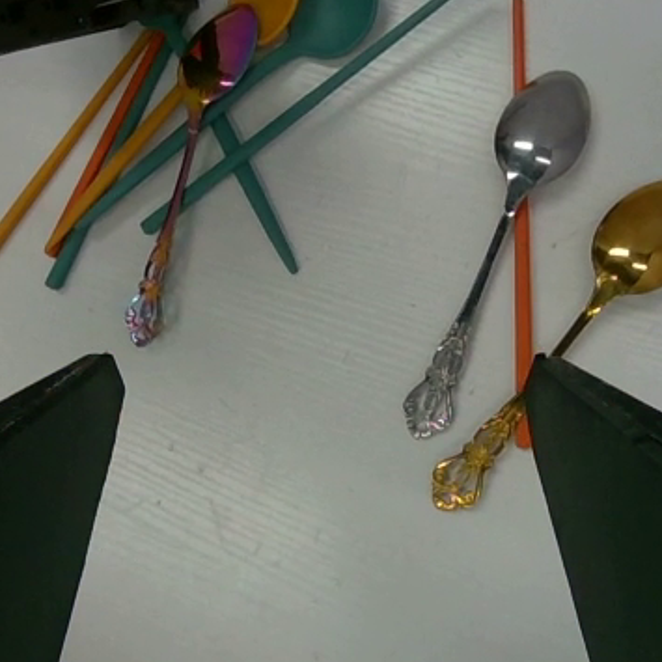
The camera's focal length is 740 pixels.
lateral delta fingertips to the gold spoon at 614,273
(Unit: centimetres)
11.3 centimetres right
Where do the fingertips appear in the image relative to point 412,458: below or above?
Above
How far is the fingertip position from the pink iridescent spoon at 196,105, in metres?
Approx. 0.207 metres
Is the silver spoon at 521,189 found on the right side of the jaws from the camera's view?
Yes
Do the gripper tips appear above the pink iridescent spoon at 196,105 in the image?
No
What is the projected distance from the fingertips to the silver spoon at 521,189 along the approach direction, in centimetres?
Approx. 13.6 centimetres
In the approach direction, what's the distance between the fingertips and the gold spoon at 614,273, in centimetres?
Approx. 10.2 centimetres
